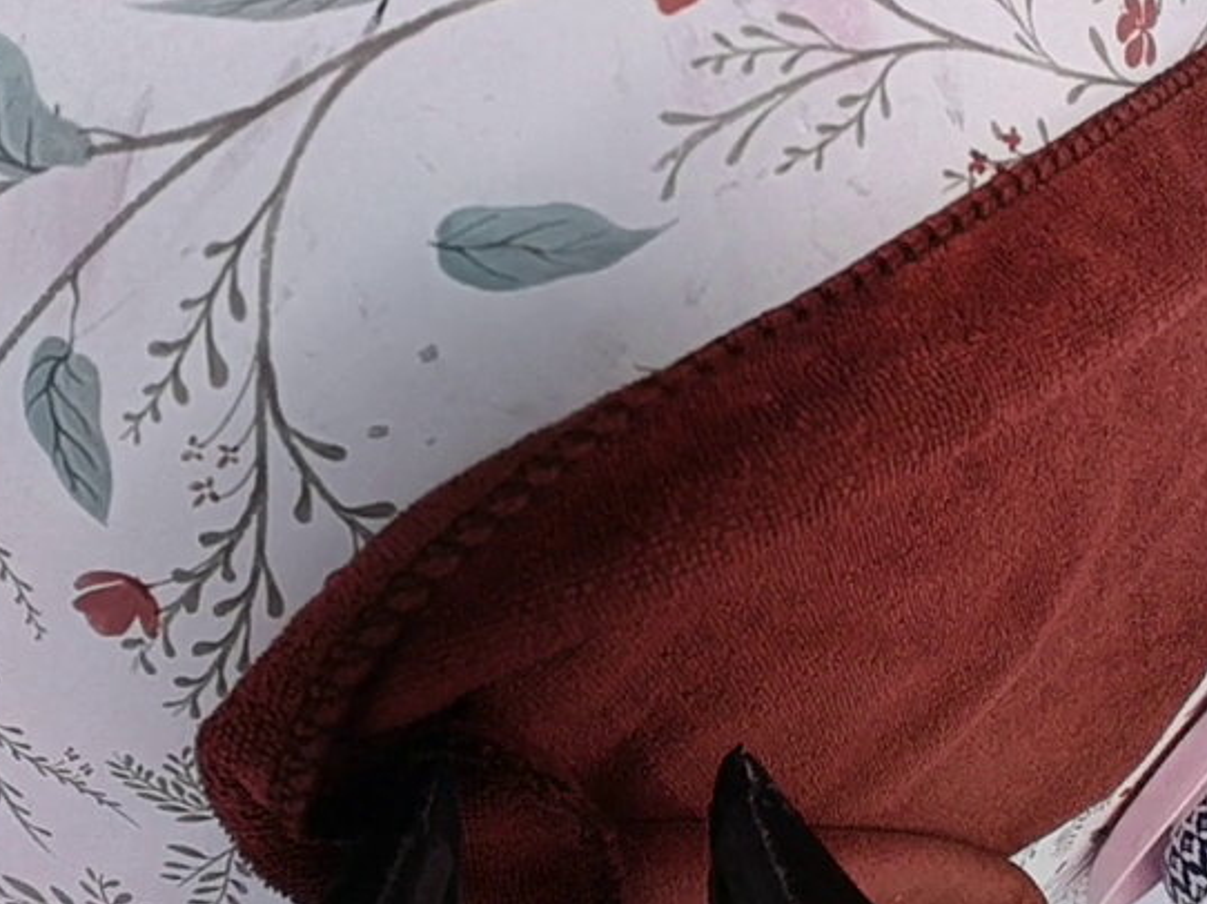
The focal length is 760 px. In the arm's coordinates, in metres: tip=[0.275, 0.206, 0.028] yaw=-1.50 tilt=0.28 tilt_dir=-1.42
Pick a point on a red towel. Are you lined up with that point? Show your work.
Red towel: pixel (925, 542)
Going straight down, the gripper lands at: (557, 717)
Error right in the picture ≈ 0.066 m
Error up in the picture ≈ 0.014 m
Picture right, in the arm's axes = (cos(yaw), sin(yaw)) = (cos(-1.50), sin(-1.50)) = (0.071, -0.997)
Picture up, in the arm's axes = (-sin(yaw), cos(yaw)) = (0.997, 0.071)
Move = error right * picture right + error up * picture up = 0.066 * (0.071, -0.997) + 0.014 * (0.997, 0.071) = (0.019, -0.065) m
New position = tip + move = (0.275, 0.206) + (0.019, -0.065) = (0.294, 0.141) m
Length of the move = sqrt(0.019^2 + (-0.065)^2) = 0.068 m
Lined up (within 0.02 m)? 0.068 >= 0.02, so no
